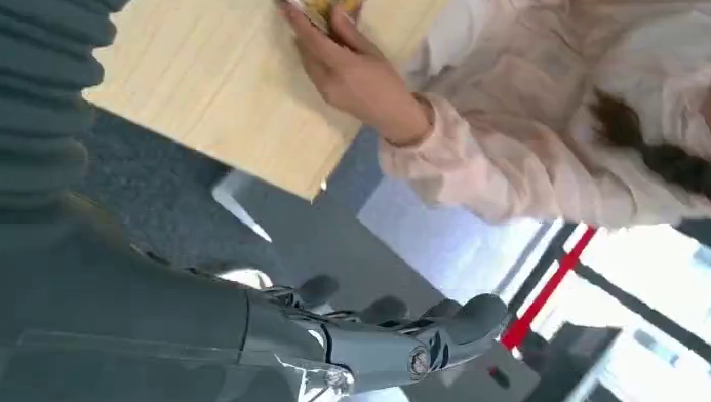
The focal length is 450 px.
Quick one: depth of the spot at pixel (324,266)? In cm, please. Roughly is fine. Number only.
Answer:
113
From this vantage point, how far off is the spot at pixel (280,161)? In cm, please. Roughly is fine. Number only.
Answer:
48
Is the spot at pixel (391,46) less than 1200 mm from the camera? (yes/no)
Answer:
Yes
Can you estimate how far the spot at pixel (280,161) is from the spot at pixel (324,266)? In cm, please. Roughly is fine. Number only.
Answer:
68
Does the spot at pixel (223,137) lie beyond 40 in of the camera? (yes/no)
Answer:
No
